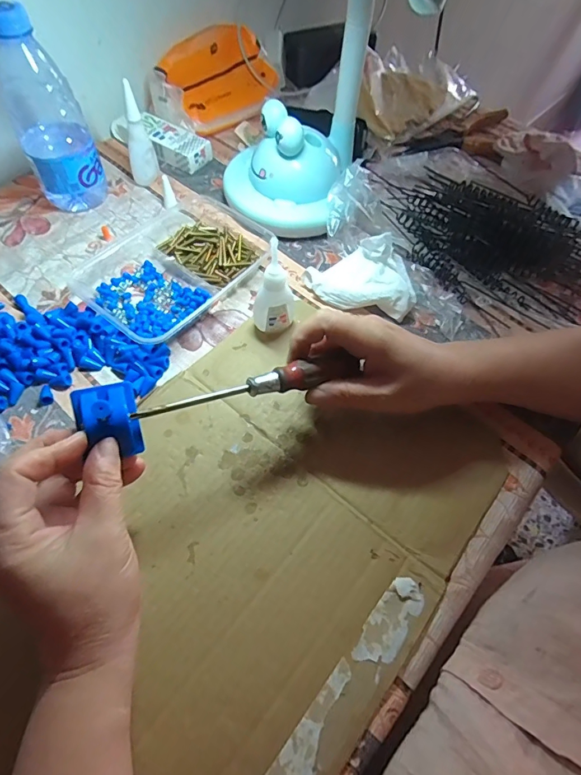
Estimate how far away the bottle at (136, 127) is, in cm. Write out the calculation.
Opposite edges: (123, 79), (149, 186)
Actual size: about 11.6 cm
Size in the image = sqrt((149 - 123)^2 + (186 - 79)^2) = 110 px
Focal length: about 430 px
Depth = focal length * actual size / size in the image = 430 * 11.6 / 110 = 45.3 cm
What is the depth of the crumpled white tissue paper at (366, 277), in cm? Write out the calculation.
Opposite edges: (304, 283), (392, 240)
Actual size: about 8.8 cm
Size in the image = sqrt((392 - 304)^2 + (283 - 240)^2) = 98 px
Depth = focal length * actual size / size in the image = 430 * 8.8 / 98 = 38.6 cm
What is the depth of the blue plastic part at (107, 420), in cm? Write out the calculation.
Opposite edges: (107, 384), (122, 458)
Actual size: about 4.4 cm
Size in the image = sqrt((122 - 107)^2 + (458 - 384)^2) = 76 px
Depth = focal length * actual size / size in the image = 430 * 4.4 / 76 = 24.9 cm
